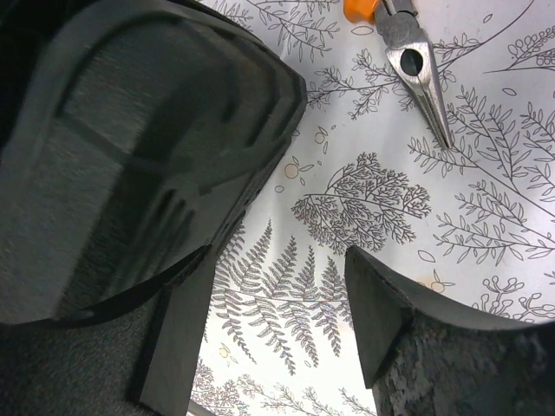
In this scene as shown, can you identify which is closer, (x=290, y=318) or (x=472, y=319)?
(x=472, y=319)

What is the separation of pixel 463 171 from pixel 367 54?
0.08 metres

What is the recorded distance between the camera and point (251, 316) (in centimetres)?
23.1

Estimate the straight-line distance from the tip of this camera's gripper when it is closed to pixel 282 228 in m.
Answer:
0.06

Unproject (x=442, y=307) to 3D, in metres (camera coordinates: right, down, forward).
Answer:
(0.038, 0.022, 0.079)

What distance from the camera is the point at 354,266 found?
131mm

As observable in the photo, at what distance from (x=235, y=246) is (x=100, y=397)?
16.7cm

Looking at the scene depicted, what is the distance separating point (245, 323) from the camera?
23.4 centimetres

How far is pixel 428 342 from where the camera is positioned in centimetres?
6.4

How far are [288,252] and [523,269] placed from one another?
12.1cm

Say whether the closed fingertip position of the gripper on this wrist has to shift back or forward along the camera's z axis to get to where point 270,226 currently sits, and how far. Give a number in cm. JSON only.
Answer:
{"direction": "forward", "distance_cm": 6.5}

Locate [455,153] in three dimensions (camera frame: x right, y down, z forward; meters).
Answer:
(0.083, -0.028, 0.161)

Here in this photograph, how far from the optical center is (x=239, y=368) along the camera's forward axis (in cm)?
24.2

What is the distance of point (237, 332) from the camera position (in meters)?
0.24

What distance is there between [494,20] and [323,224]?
4.92 inches

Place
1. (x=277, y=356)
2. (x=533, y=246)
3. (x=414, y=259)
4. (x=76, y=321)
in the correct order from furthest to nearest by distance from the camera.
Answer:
(x=277, y=356) → (x=414, y=259) → (x=533, y=246) → (x=76, y=321)

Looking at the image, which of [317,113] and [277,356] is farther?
[277,356]

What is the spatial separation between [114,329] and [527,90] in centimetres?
17.6

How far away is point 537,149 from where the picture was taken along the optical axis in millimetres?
146

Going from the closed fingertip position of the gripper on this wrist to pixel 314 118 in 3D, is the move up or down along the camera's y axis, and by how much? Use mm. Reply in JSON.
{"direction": "up", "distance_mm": 71}

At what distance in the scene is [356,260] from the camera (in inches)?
4.93

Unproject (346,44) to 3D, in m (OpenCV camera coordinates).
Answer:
(0.035, -0.088, 0.178)

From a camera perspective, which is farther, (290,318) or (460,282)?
(290,318)

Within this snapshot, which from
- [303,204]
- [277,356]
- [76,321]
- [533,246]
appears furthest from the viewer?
[277,356]

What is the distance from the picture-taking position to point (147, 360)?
3.02 inches

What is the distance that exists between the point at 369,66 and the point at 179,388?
0.17 m

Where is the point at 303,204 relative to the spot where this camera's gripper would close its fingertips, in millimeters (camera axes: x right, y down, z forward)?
(14, -23, 52)
